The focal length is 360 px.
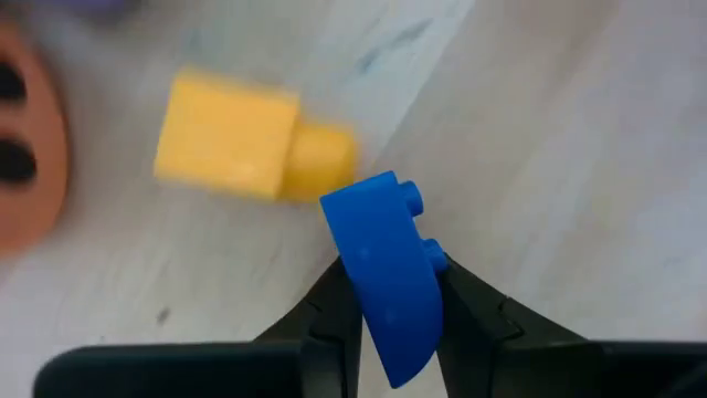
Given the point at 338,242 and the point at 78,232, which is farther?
the point at 78,232

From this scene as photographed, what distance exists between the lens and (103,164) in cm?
13.4

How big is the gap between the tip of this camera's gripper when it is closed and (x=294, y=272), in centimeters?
4.3

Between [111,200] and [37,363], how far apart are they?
0.215 ft

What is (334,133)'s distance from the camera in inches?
4.49

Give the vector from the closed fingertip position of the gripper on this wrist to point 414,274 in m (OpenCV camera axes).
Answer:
(0.004, -0.002, -0.024)

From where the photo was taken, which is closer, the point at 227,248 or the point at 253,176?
the point at 253,176

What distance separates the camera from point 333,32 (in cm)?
13.8

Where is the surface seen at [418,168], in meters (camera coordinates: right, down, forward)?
(0.024, -0.013, 0.137)

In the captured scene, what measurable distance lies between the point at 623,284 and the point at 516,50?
0.100 m

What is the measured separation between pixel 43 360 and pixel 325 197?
0.432ft

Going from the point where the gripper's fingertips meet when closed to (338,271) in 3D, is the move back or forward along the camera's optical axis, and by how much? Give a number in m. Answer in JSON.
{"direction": "back", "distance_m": 0.019}

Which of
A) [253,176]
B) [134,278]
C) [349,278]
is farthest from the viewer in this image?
[134,278]

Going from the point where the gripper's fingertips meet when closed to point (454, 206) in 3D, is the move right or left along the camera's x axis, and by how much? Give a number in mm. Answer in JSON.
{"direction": "right", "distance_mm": 27}

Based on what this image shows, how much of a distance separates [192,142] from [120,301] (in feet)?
0.241

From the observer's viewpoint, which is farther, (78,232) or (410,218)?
(78,232)

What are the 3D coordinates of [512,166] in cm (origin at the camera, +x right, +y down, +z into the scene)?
(6.0, -1.4, 13.8)

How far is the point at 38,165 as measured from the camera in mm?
118

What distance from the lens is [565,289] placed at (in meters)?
0.137

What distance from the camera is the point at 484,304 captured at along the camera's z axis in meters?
0.071

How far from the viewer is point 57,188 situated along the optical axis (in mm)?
126

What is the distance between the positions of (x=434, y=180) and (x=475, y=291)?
6.6 cm

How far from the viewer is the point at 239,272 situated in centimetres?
13.4

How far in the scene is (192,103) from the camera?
10.5 cm

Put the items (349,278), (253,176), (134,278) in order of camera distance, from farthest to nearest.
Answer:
1. (134,278)
2. (253,176)
3. (349,278)

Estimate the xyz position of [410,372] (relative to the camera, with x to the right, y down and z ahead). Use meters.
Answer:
(0.013, 0.041, 0.085)

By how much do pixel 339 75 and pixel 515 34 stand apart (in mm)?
71
